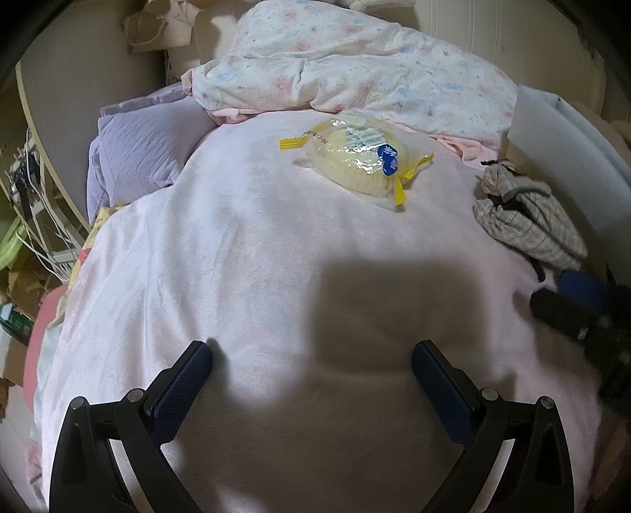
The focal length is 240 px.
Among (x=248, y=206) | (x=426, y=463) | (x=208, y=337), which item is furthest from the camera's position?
(x=248, y=206)

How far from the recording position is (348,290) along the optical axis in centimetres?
12.8

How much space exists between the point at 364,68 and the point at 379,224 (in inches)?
9.22

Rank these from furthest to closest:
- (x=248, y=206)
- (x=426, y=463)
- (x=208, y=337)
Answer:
(x=248, y=206), (x=208, y=337), (x=426, y=463)

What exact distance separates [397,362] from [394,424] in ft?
0.100

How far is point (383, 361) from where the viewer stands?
0.106 metres

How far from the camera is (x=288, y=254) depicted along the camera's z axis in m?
0.142

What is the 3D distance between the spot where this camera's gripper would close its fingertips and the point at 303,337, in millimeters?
17

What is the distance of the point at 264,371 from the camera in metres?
0.104

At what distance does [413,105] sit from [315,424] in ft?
1.039

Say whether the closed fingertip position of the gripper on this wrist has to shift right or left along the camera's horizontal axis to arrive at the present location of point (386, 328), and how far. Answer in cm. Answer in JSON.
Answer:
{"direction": "right", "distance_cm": 3.7}

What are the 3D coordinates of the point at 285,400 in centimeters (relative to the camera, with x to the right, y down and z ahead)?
(-1.3, 5.9, 9.8)

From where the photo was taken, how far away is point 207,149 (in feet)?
0.765

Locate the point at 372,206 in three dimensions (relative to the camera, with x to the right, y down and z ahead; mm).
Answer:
(43, -46, 167)

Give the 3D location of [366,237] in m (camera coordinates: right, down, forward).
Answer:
(0.034, -0.021, 0.151)

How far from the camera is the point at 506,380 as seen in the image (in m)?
0.090

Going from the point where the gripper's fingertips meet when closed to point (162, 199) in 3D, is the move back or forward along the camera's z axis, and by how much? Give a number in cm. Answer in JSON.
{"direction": "forward", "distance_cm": 5.6}

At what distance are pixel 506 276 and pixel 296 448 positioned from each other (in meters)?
0.167

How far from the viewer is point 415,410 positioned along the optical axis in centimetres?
9.1

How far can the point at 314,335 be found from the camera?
0.114 meters

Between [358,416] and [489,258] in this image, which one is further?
[489,258]

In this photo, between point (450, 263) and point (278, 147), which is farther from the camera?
point (278, 147)

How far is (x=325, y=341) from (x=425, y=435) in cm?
6.9

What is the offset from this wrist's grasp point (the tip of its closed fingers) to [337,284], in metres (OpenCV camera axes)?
(0.013, -0.027, 0.000)

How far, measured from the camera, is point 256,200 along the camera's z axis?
0.566 feet

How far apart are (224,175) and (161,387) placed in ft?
0.603
